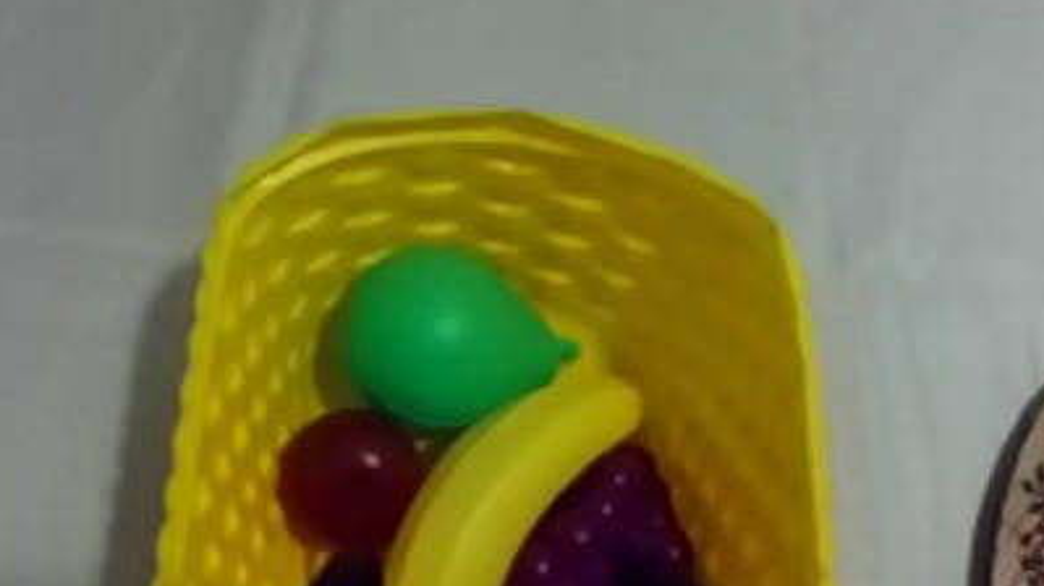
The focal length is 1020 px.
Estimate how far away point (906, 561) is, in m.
0.375
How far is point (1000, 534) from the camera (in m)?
0.357
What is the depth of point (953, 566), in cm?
37.2
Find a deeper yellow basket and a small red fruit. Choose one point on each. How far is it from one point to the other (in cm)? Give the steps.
Deeper yellow basket: pixel (626, 234), depth ≈ 37.4 cm
Small red fruit: pixel (351, 461), depth ≈ 35.1 cm
Gap in the image plane ≈ 12.8 cm
Depth gap = 37.4 - 35.1 = 2.3 cm
Distance = √(gap in the image plane² + depth gap²) = √(12.8² + 2.3²) = 13.0 cm
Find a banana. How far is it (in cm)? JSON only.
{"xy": [516, 459], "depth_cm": 32.9}
